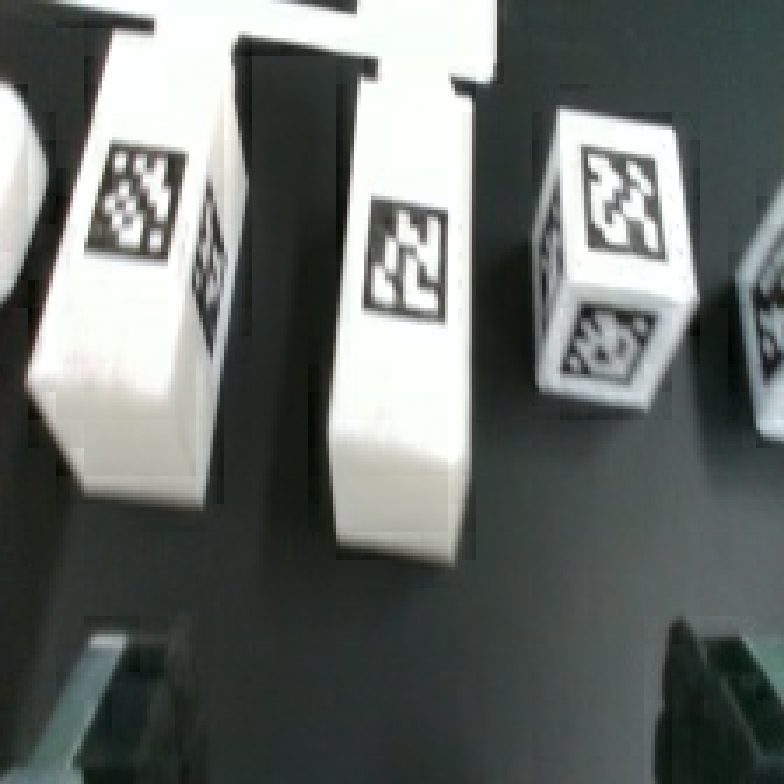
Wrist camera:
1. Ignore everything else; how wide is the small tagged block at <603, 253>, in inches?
Around 1.6 inches
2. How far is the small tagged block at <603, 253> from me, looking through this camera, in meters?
Around 0.135 meters
